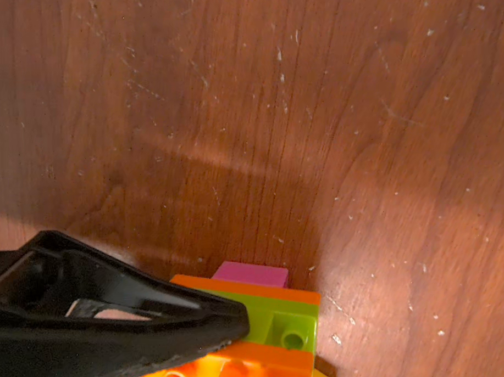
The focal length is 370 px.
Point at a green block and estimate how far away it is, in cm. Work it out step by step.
Position in the image: (284, 320)
Edge pixels: (256, 342), (263, 297)
Apparent size = sqrt((263 - 256)**2 + (342 - 297)**2) = 46 px
Physical size ~ 1.6 cm
Distance from the camera = focal length * physical size / apparent size = 370 * 1.6 / 46 = 12.9 cm
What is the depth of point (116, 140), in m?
0.169
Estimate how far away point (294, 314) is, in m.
0.133
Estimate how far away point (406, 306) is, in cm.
16.5
